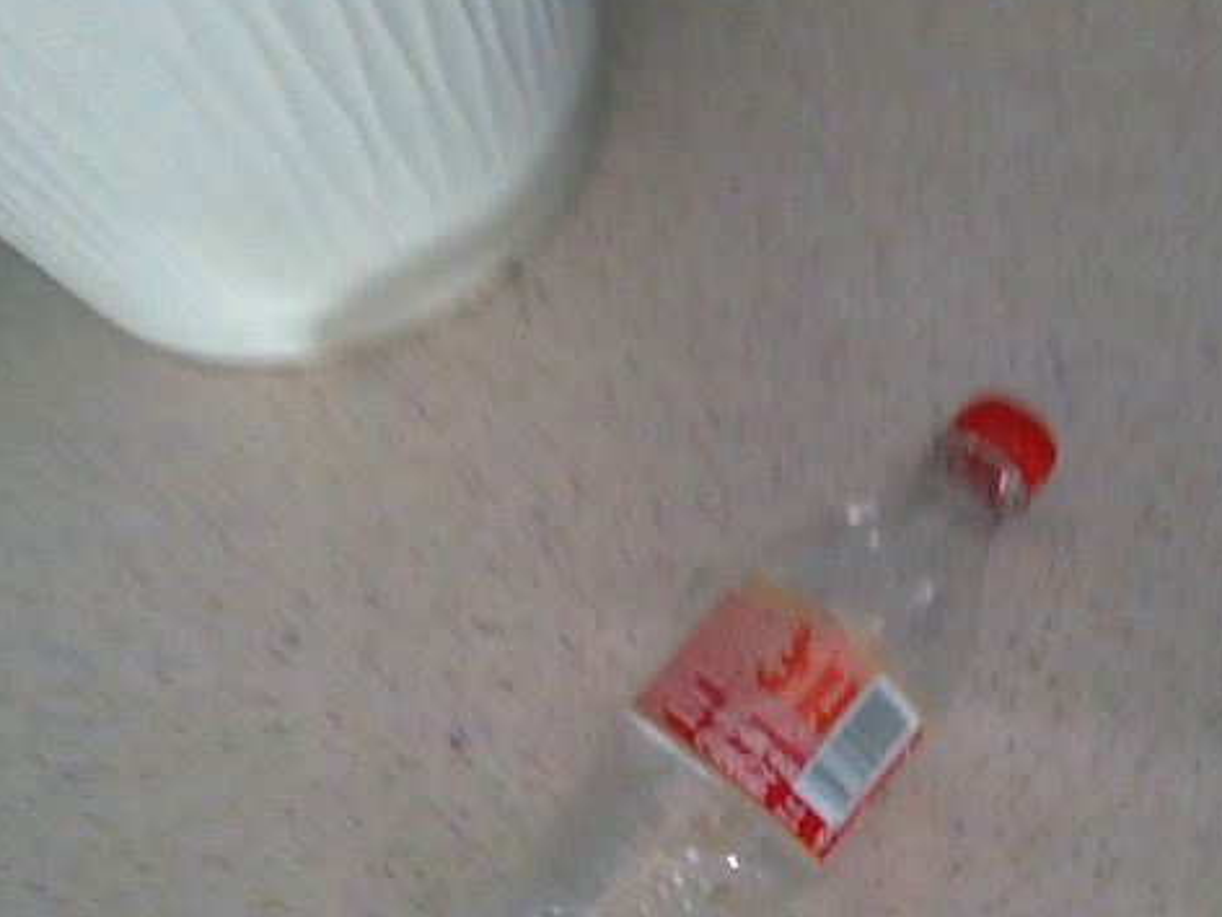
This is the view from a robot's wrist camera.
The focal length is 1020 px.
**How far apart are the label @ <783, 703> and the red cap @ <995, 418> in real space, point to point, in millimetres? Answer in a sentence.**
The red cap @ <995, 418> lies at a distance from the label @ <783, 703> of about 100 mm.

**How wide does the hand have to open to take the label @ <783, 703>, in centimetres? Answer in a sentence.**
The breadth of the label @ <783, 703> is about 5.8 cm.

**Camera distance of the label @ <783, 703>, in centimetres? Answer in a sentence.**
Looking through the camera, the label @ <783, 703> is about 22.9 cm away.

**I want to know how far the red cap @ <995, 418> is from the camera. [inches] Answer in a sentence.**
The red cap @ <995, 418> appears at a camera distance of 10.5 in.

